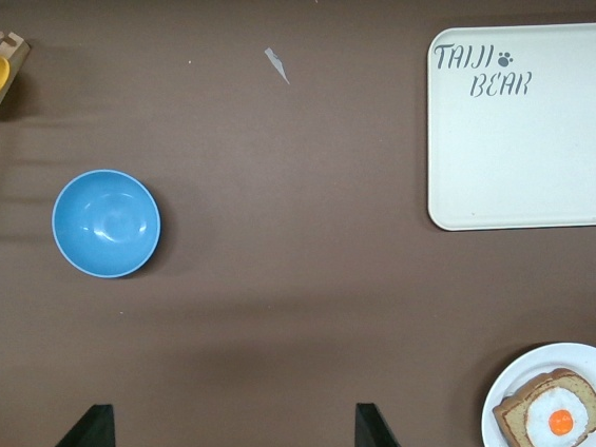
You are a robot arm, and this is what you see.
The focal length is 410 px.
<question>Is the blue bowl at pixel (104, 213) leftward or rightward of the gripper? Tell me briefly.</question>
<answer>Going by the photo, left.</answer>
<question>How far ahead, along the approach direction, is the blue bowl at pixel (104, 213) from the gripper fingers? Tell me briefly.</question>
<answer>Estimated 15.1 inches.</answer>
<question>To line the tool tip up with the blue bowl at pixel (104, 213), do you move up or down in the image? Tell me briefly.</question>
<answer>The answer is up.</answer>
